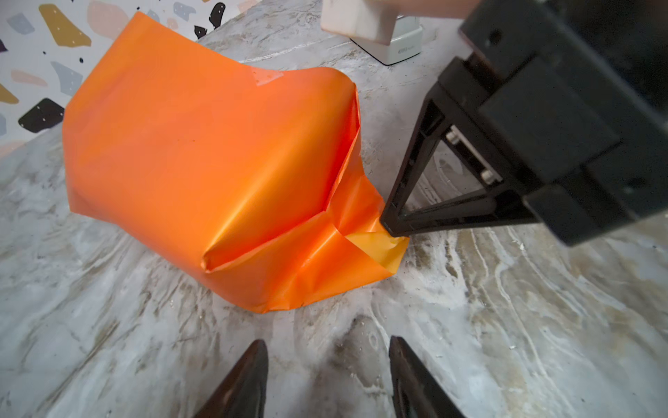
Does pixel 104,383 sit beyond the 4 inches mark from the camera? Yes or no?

yes

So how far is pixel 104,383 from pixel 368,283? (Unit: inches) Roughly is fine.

7 inches

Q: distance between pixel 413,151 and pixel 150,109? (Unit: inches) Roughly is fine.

6 inches

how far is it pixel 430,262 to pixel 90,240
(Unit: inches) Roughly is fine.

12 inches

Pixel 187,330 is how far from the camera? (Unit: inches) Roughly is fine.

6 inches

